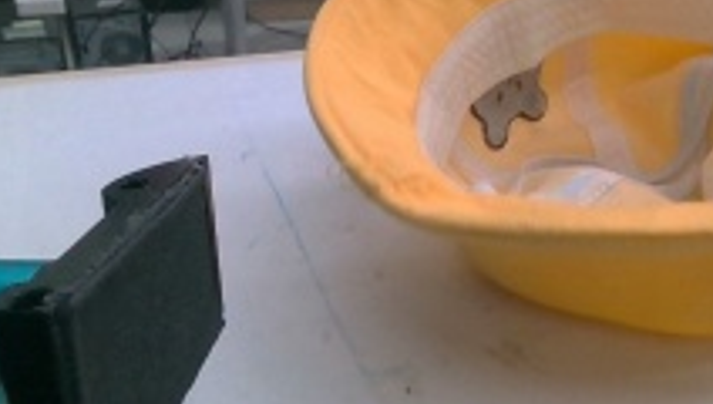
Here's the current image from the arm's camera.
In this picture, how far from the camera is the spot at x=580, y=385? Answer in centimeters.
19

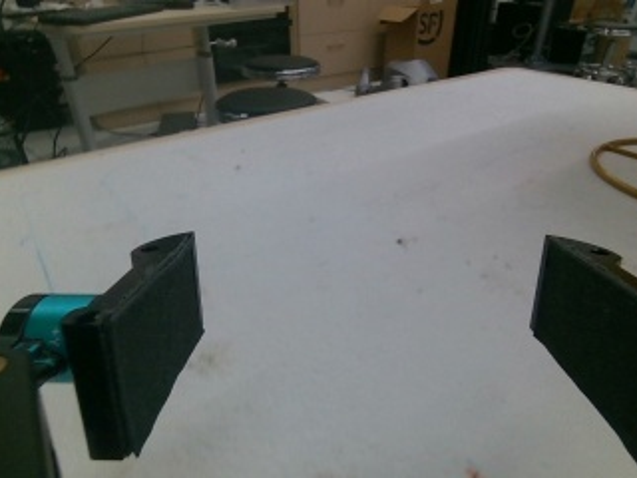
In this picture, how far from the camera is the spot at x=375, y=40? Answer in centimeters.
307

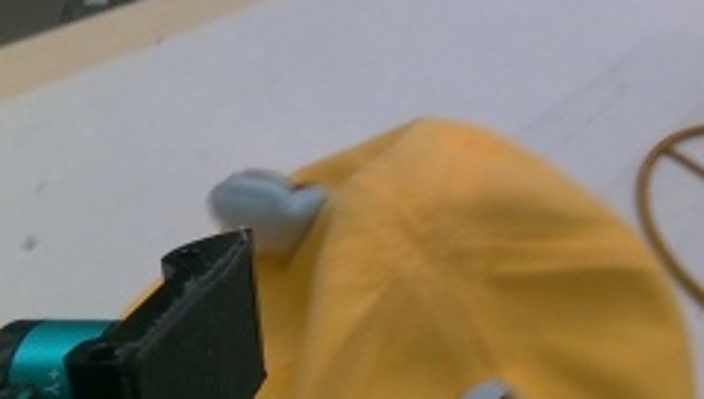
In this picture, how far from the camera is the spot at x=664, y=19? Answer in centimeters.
44

